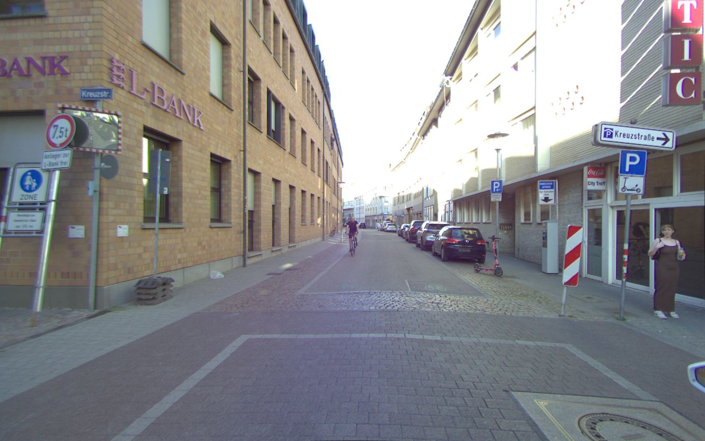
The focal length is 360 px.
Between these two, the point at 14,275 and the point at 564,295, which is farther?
the point at 564,295

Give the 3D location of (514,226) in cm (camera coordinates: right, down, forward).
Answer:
(723, 16, 1640)

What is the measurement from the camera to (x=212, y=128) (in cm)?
1097

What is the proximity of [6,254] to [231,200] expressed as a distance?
620 cm

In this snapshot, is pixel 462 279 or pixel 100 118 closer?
pixel 100 118

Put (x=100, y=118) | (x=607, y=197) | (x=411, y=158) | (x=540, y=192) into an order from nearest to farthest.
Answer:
1. (x=100, y=118)
2. (x=607, y=197)
3. (x=540, y=192)
4. (x=411, y=158)

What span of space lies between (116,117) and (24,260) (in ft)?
10.5

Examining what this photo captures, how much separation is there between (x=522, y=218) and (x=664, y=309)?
378 inches

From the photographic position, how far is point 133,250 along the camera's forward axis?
293 inches

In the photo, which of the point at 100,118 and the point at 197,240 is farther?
the point at 197,240

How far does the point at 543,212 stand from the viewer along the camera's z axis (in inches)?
529

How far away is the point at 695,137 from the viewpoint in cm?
700

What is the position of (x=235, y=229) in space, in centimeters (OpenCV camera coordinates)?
(-420, 20, 1271)

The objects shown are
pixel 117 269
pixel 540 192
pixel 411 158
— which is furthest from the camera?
pixel 411 158

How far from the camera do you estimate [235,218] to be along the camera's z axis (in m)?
12.7

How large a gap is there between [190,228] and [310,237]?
16522 mm

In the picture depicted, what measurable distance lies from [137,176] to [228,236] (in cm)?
475

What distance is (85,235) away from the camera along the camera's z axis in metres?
6.58

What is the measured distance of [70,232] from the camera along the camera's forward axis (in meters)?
6.61

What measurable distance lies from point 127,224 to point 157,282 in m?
1.28

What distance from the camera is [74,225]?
660 centimetres

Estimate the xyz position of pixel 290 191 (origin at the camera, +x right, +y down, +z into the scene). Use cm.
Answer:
(-374, -178, 2110)

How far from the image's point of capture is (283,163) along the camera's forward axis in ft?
61.7
